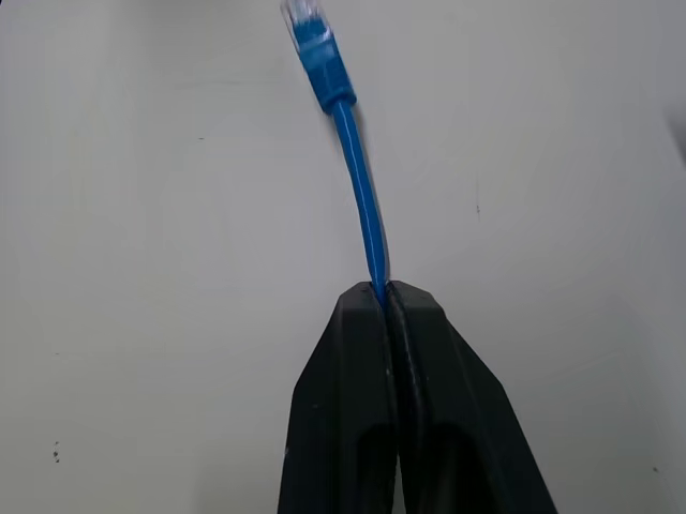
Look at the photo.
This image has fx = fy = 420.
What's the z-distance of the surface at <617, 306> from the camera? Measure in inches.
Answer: 4.2
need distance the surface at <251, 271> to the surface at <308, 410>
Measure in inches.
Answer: 2.4
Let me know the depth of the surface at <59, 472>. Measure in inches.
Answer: 4.2
